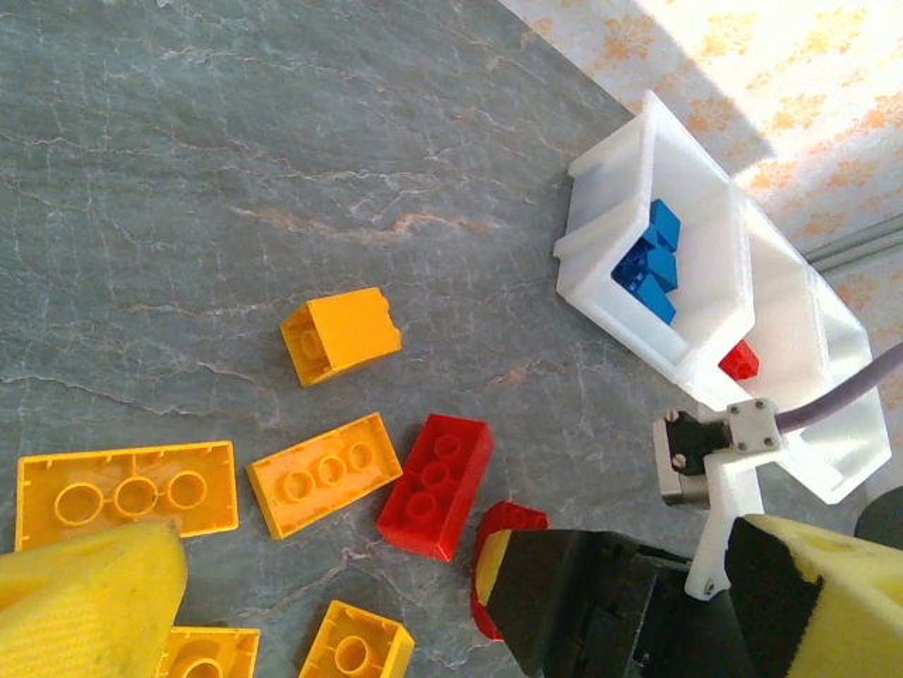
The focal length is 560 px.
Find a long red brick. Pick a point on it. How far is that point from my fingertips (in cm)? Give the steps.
Where the fingertips would meet: at (451, 545), depth ≈ 9.4 cm
Long red brick: at (435, 488), depth ≈ 25.3 cm
Ahead = object depth - fingertip depth = 25.3 - 9.4 = 15.9 cm
Right of the fingertips ≈ -0.5 cm
Down from the fingertips ≈ 3.3 cm
Distance = sqrt(ahead^2 + right^2 + down^2) = sqrt(15.9^2 + (-0.5)^2 + 3.3^2) = 16.2 cm
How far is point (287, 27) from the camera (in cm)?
31.9
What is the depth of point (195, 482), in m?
0.198
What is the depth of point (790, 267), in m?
0.501
